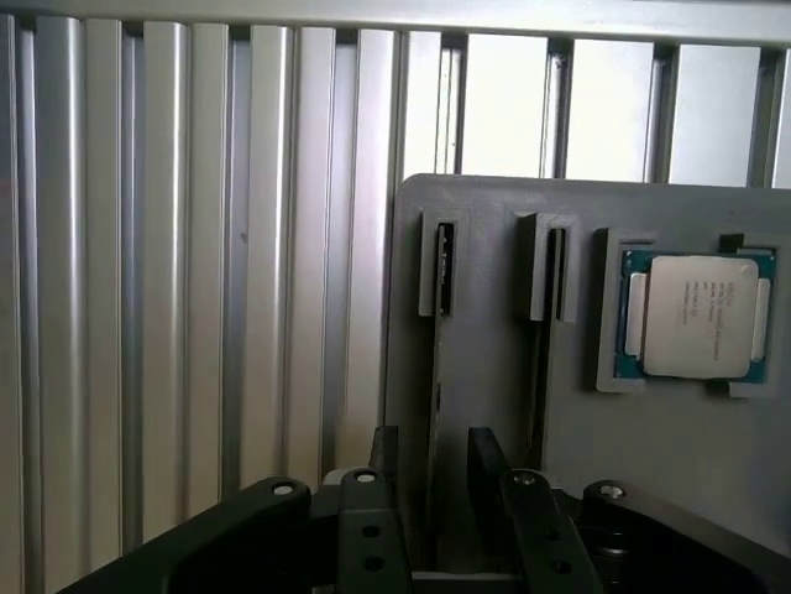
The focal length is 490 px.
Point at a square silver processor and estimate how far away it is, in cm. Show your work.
Pixel: (698, 337)
Endpoints: (697, 378), (703, 257)
Apparent span = sqrt((703 - 697)^2 + (378 - 257)^2) = 121 px
True span: about 4.2 cm
Depth = focal length * true span / apparent span = 490 * 4.2 / 121 = 17.0 cm
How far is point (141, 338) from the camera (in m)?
0.19
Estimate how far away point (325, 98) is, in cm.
18.2
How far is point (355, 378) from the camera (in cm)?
18.9
